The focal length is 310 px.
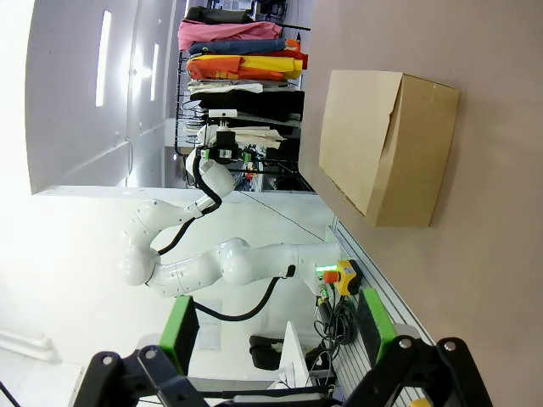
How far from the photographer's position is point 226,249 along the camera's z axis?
94.7 centimetres

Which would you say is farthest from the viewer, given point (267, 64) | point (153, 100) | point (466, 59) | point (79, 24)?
point (153, 100)

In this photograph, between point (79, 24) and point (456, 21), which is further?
point (79, 24)

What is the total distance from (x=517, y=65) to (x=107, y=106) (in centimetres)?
382.0

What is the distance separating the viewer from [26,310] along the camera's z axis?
2.041 meters

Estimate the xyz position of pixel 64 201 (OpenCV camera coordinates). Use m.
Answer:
(-1.444, -0.057, 1.800)

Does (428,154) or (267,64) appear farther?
(267,64)

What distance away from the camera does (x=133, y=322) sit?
2172mm

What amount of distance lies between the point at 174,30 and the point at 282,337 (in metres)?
6.118

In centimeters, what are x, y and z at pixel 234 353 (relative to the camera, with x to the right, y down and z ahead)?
(-32.9, 125.6, 247.2)

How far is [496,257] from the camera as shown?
245 mm

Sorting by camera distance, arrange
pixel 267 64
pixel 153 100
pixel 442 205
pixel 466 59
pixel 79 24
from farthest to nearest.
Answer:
pixel 153 100
pixel 79 24
pixel 267 64
pixel 442 205
pixel 466 59

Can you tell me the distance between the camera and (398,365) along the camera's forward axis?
8.9cm

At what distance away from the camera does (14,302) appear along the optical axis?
200.7 cm

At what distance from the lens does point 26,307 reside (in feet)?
6.656

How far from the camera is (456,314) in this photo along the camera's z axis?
29.7 cm

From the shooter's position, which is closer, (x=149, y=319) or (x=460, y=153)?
(x=460, y=153)

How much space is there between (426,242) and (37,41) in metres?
2.594

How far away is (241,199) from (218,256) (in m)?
0.966

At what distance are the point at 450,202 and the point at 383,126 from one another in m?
0.122

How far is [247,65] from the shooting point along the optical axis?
178.7cm

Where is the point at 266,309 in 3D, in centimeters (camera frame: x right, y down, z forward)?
(-4.3, 78.2, 232.8)

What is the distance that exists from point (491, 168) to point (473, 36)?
0.155 meters
